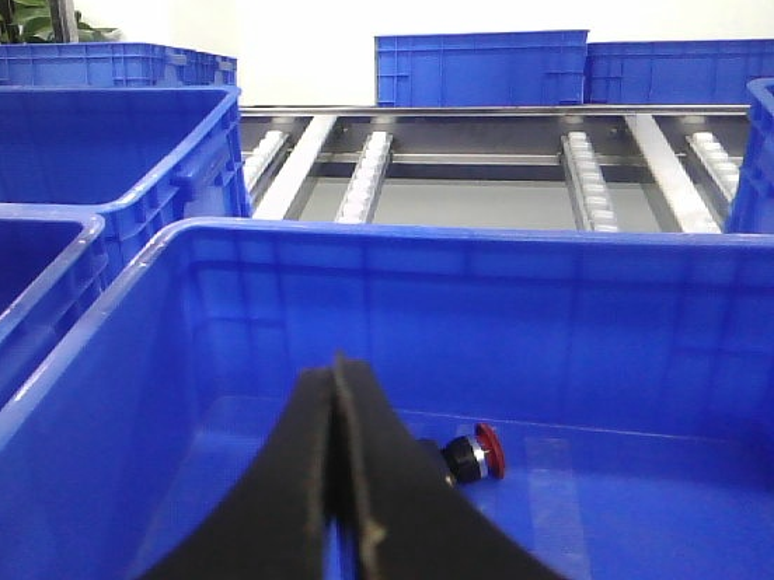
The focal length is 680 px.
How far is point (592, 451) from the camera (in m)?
0.467
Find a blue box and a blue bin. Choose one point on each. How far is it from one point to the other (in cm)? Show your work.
Blue box: at (529, 67), depth ~ 123.9 cm
Blue bin: at (161, 174), depth ~ 56.2 cm
Difference in the image plane ~ 55.2 cm
Depth difference = 123.9 - 56.2 = 67.7 cm
Straight-line distance = sqrt(difference in the image plane**2 + depth difference**2) = sqrt(55.2**2 + 67.7**2) = 87.4 cm
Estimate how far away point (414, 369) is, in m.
0.493
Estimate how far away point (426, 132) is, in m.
1.022
